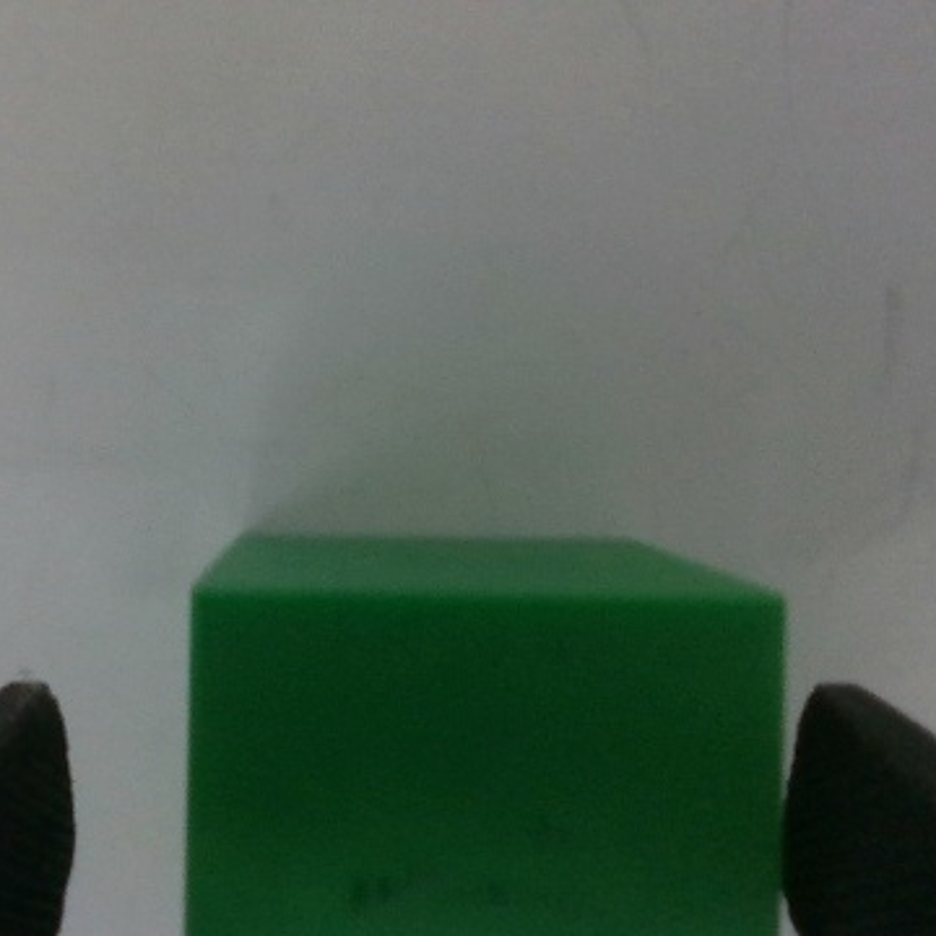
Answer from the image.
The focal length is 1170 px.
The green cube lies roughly 2 centimetres from the fingertips.
